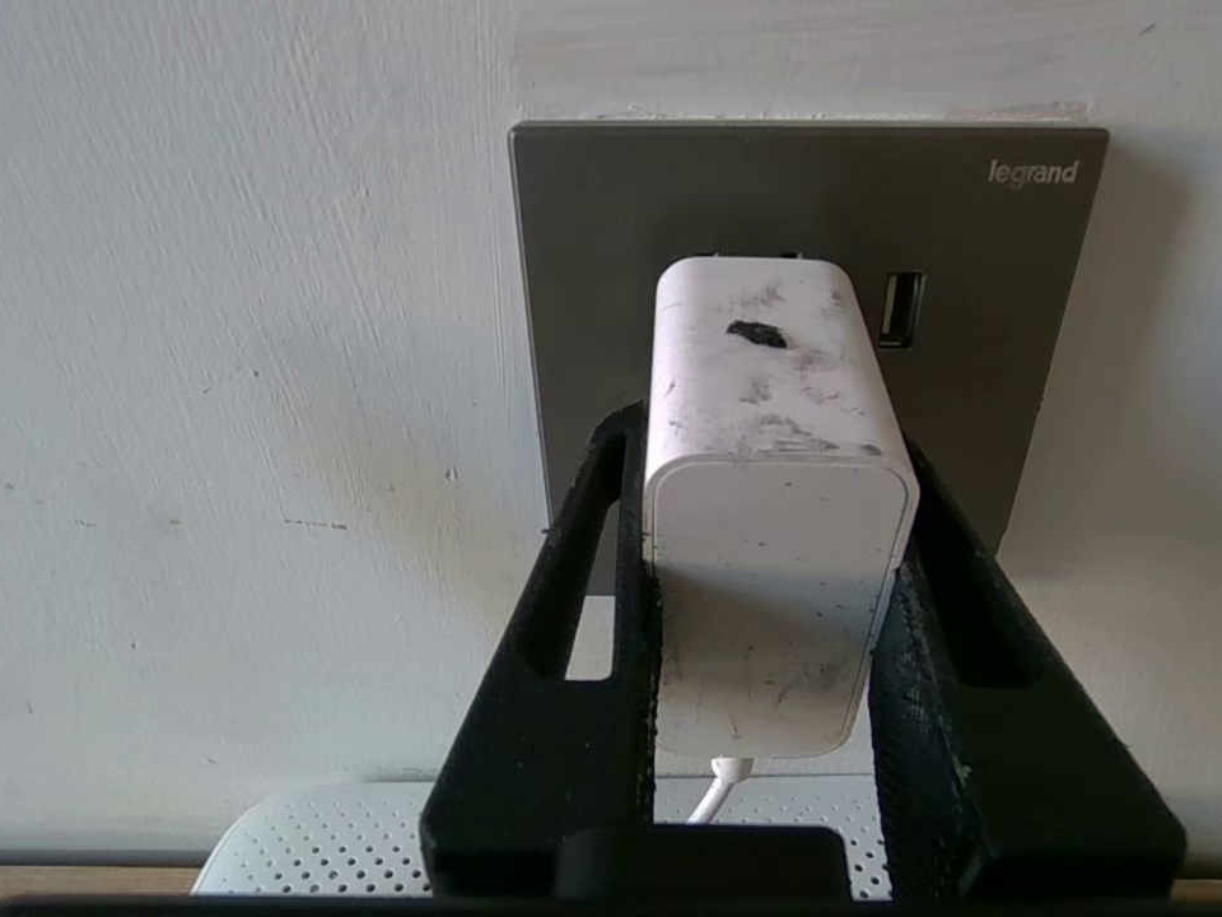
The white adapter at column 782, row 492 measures 3 cm across.
